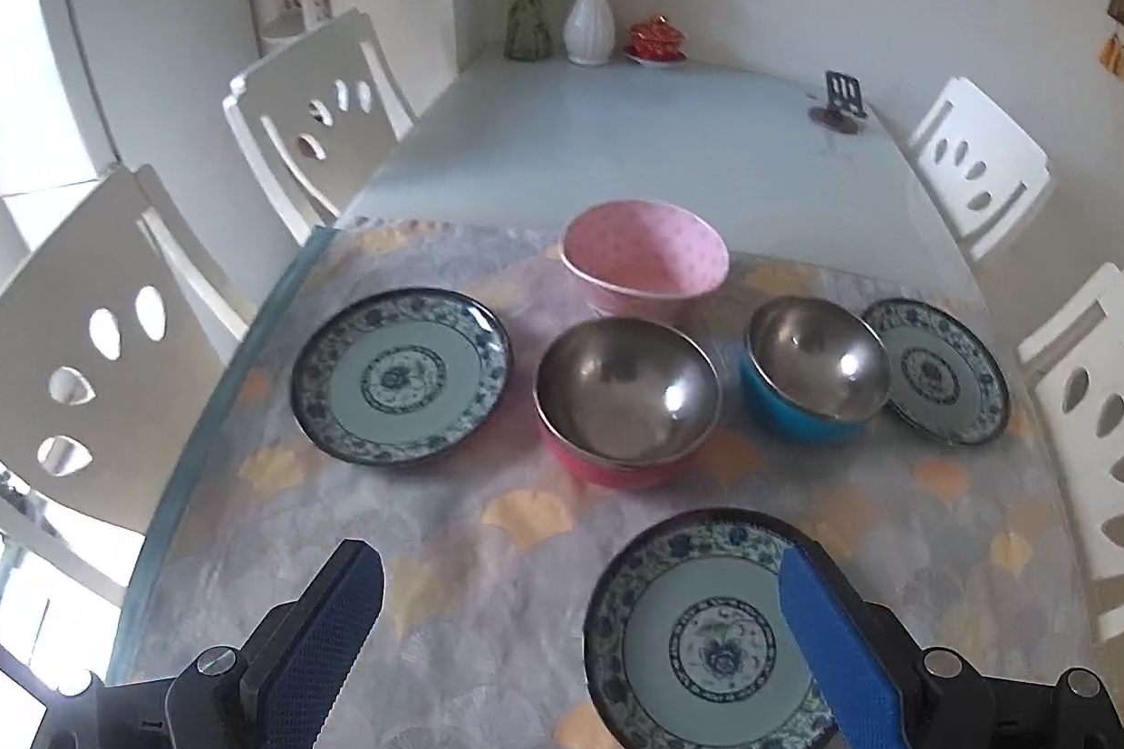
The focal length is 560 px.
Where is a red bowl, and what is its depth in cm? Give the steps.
Pixel: (628, 402)
Endpoints: (533, 403), (722, 403)
Apparent size = 722 − 533 = 189 px
True size ≈ 11.8 cm
Depth = focal length × true size ÷ apparent size = 560 × 11.8 ÷ 189 = 35.0 cm
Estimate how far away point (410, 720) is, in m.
0.269
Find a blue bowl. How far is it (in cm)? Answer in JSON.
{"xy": [815, 368], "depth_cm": 40.4}
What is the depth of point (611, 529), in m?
0.353
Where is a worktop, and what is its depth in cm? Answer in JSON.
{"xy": [628, 135], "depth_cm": 70.2}
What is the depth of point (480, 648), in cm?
30.0
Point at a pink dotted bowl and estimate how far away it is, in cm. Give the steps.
Pixel: (643, 267)
Endpoints: (561, 255), (726, 247)
Apparent size = √((726 − 561)² + (255 − 247)²) = 165 px
True size ≈ 13.7 cm
Depth = focal length × true size ÷ apparent size = 560 × 13.7 ÷ 165 = 46.5 cm
